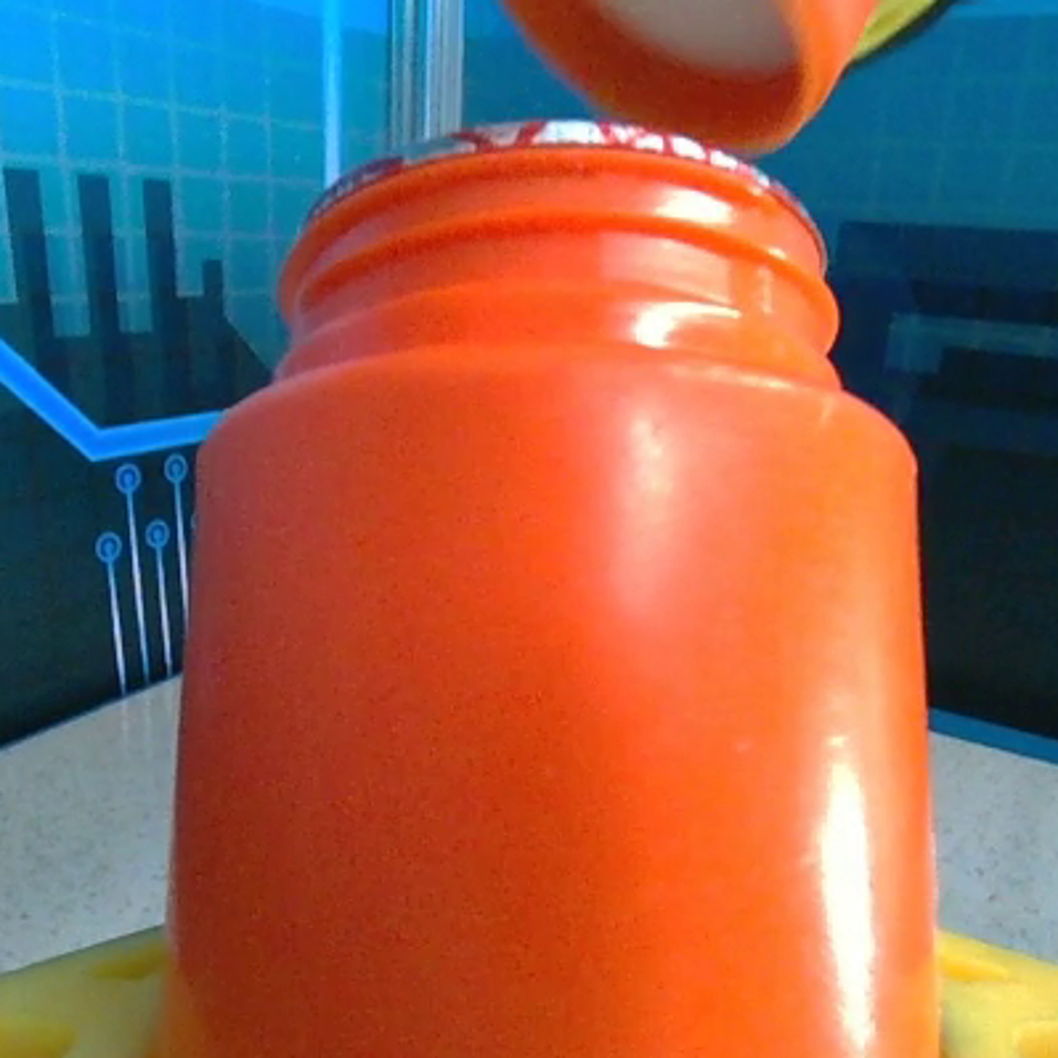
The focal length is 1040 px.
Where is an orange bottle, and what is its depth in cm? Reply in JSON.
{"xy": [552, 857], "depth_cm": 5.0}
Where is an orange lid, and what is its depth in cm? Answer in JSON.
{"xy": [722, 54], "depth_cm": 14.7}
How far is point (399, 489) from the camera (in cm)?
5.4
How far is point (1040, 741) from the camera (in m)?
0.638
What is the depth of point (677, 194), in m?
0.061
